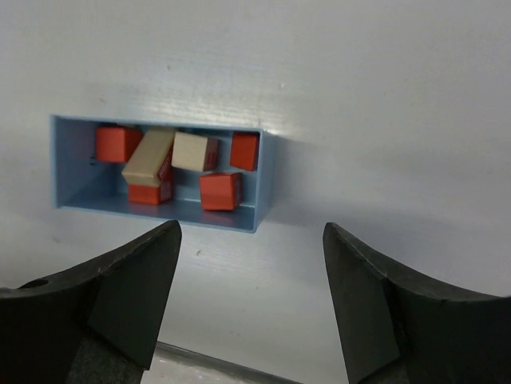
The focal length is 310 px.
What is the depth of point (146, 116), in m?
0.30
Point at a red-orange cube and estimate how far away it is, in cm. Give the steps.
Position in the image: (220, 188)
Endpoints: (200, 191), (240, 191)
Size in the image = 240 − 200 = 40 px
True size ≈ 3.5 cm
Distance from the camera = focal length × true size ÷ size in the image = 310 × 3.5 ÷ 40 = 27.1 cm
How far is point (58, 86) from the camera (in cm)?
31.6
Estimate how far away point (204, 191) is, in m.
0.27
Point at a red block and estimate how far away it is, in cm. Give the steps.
Position in the image: (243, 146)
Endpoints: (242, 169), (246, 133)
Size in the image = √((246 − 242)² + (169 − 133)²) = 36 px
True size ≈ 3.1 cm
Distance from the camera = focal length × true size ÷ size in the image = 310 × 3.1 ÷ 36 = 26.7 cm
